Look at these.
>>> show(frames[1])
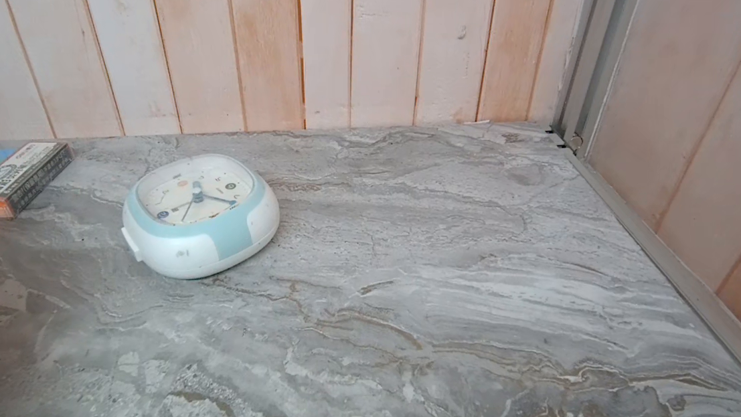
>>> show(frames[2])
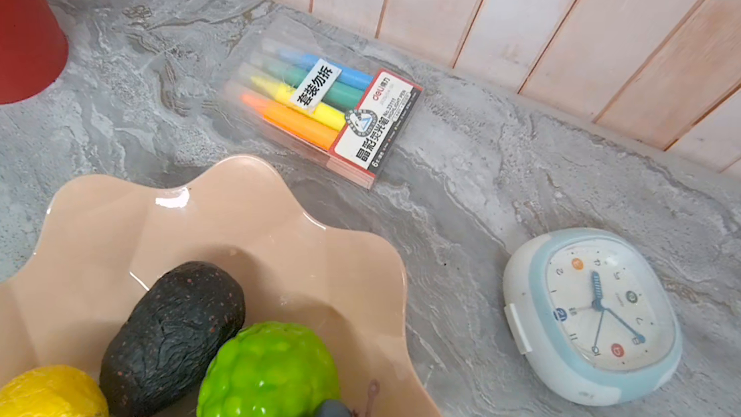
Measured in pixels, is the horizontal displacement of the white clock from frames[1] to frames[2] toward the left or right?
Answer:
right
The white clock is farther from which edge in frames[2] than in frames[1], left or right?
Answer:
left
